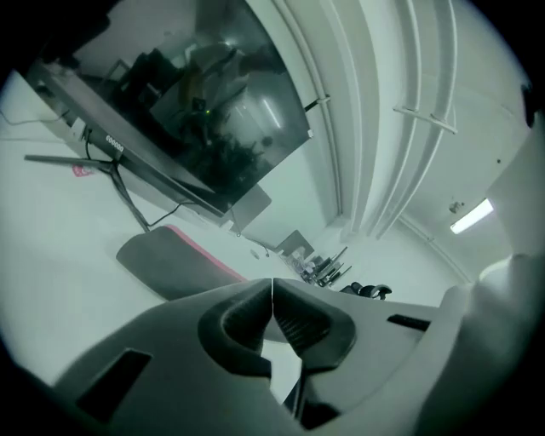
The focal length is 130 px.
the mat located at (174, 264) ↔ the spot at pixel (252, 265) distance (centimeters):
36.8
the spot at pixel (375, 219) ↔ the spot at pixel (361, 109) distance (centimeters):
180.6
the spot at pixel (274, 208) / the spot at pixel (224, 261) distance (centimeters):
81.3
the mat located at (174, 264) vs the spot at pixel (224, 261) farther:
spot at pixel (224, 261)
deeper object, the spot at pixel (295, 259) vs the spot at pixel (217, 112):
spot at pixel (295, 259)
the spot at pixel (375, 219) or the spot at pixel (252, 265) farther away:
spot at pixel (375, 219)
